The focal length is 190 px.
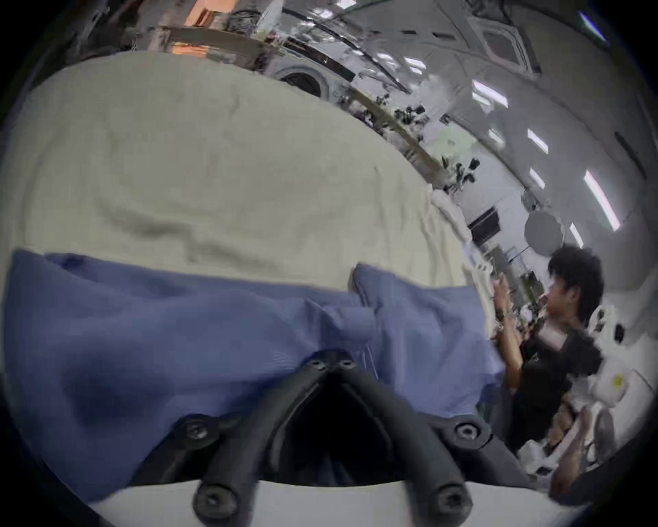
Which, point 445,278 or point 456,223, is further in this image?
point 456,223

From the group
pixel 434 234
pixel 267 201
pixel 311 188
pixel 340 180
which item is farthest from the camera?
pixel 434 234

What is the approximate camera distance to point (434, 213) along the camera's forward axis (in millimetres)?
580

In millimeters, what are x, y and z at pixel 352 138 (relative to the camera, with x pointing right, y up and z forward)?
(62, 340, 459)

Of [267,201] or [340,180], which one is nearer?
[267,201]

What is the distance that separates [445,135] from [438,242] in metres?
5.788

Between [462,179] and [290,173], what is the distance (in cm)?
434.7

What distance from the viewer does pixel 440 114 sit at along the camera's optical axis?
467.7 cm

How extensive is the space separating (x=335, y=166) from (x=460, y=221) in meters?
0.678

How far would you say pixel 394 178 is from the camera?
484 millimetres

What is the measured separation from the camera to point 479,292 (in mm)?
487

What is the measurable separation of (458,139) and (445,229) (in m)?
5.269

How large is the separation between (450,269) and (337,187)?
1.096 feet

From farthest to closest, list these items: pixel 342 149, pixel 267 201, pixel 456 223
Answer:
pixel 456 223 → pixel 342 149 → pixel 267 201

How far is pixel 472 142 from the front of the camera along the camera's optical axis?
3.340 meters

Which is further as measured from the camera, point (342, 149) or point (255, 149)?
point (342, 149)

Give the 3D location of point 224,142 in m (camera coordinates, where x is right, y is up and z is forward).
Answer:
(-0.113, 0.131, 0.165)

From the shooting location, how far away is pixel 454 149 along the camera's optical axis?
3741 millimetres

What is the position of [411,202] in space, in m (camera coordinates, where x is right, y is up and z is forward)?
(0.207, 0.154, 0.451)

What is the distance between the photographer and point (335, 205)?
0.230m

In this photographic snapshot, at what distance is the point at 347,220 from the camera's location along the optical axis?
0.231m

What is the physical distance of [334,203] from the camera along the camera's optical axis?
0.755 ft

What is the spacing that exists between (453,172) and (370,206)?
4.442m
